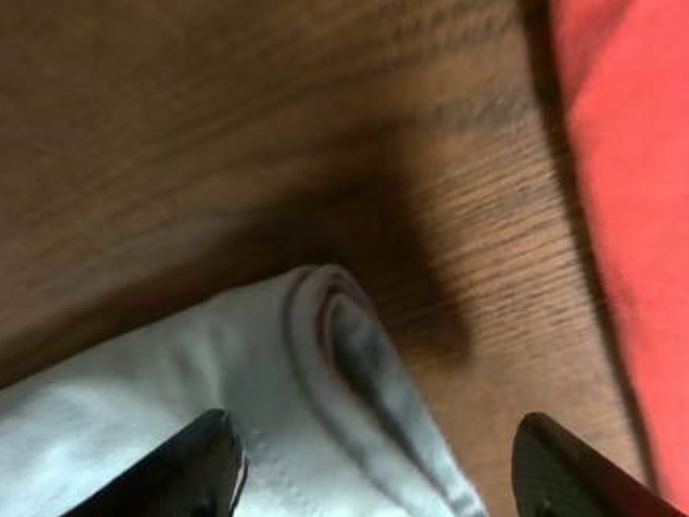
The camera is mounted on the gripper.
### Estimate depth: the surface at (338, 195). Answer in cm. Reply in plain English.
Around 9.9 cm.

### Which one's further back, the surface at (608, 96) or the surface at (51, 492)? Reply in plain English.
The surface at (51, 492), I'd say.

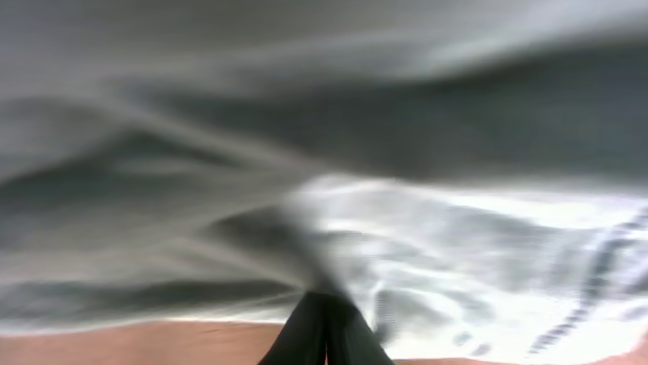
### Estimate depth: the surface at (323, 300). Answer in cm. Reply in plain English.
Around 8.2 cm.

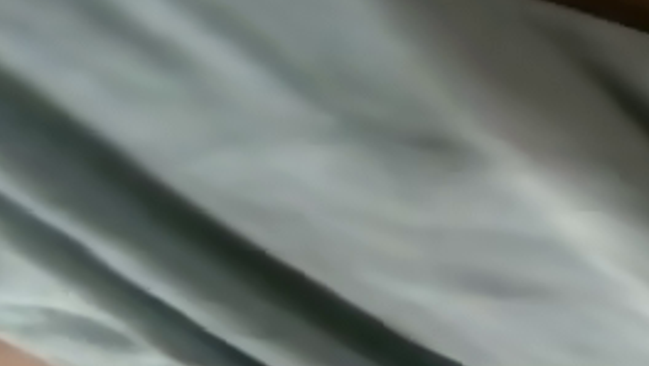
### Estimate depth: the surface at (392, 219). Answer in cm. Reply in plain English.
Around 14.6 cm.

